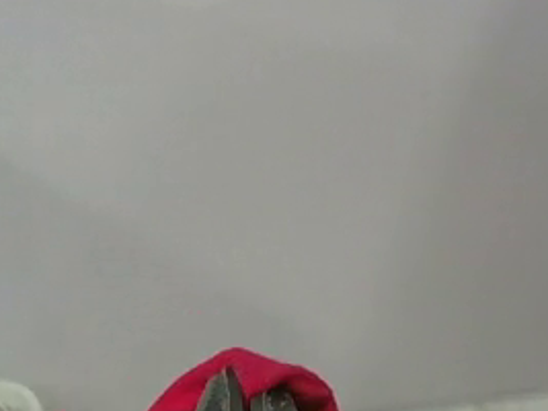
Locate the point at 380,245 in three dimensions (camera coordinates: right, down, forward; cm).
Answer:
(11.0, 4.3, 83.5)

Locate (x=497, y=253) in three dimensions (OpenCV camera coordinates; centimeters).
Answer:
(22.6, 5.0, 81.4)

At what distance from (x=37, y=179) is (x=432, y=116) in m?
0.42

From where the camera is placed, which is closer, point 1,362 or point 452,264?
point 452,264

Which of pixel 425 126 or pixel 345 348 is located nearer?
pixel 425 126

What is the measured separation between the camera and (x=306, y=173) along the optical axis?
80.6 centimetres

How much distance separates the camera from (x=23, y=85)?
81.4 centimetres

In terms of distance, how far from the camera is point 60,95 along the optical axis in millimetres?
811

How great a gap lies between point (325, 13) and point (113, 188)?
11.63 inches

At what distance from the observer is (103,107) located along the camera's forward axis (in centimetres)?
81.1

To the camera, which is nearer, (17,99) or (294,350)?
(17,99)

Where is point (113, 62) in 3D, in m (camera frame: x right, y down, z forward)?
(-0.154, -0.135, 0.783)

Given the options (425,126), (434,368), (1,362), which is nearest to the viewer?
(425,126)

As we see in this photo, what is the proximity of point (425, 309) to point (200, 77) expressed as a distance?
13.49 inches

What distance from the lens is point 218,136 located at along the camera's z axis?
803 mm

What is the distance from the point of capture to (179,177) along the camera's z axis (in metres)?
0.84

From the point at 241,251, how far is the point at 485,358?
0.973ft

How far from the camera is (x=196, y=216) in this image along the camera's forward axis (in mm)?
859

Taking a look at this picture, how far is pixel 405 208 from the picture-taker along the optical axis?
0.81m

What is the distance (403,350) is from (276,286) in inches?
6.38

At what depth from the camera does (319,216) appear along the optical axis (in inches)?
32.70

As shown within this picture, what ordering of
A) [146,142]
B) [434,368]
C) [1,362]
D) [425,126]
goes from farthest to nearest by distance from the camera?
[1,362]
[434,368]
[146,142]
[425,126]

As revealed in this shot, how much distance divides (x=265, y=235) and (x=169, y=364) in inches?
9.48
